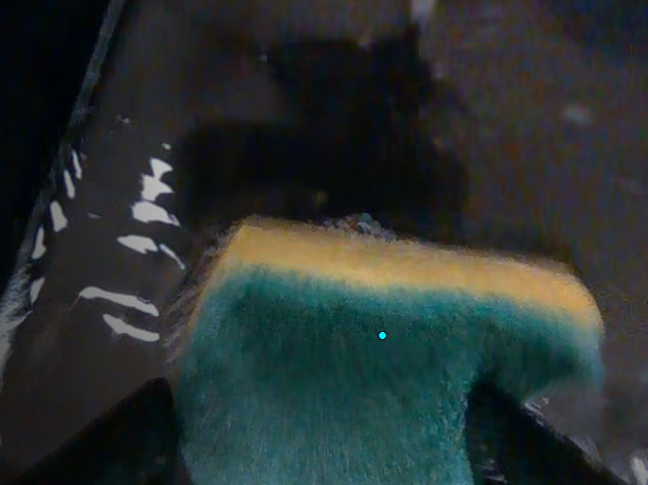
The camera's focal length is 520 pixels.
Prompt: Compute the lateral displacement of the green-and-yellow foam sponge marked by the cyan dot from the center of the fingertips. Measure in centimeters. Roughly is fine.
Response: right by 1 cm

